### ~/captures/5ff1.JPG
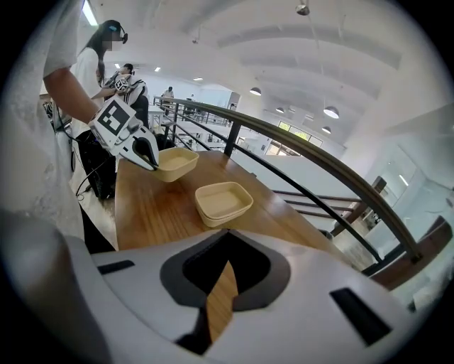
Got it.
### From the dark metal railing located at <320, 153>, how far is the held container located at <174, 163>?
66.2cm.

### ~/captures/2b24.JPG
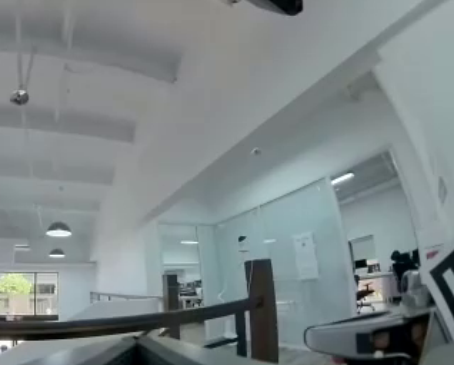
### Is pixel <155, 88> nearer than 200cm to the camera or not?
No.

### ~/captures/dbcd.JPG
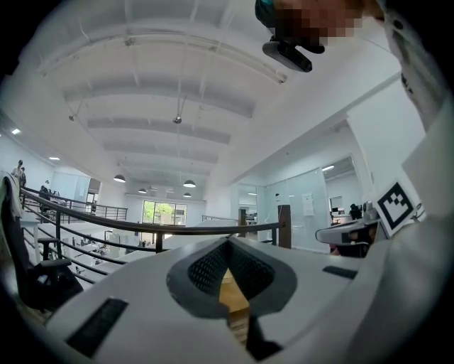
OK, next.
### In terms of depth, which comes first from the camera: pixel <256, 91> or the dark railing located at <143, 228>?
The dark railing located at <143, 228>.

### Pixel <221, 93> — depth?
223.9cm.

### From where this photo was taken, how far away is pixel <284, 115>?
164.3cm.

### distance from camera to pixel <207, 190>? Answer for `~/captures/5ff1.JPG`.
34.7cm.

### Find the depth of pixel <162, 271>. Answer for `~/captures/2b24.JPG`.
372.7cm.

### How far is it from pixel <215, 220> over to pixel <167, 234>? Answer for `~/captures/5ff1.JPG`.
13.0cm.

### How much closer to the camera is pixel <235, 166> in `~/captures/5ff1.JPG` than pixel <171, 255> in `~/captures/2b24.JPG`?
405.1cm.

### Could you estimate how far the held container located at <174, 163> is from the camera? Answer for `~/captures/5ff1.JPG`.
39.5cm.

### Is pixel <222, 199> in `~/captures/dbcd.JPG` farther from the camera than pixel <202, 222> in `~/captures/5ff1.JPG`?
Yes.

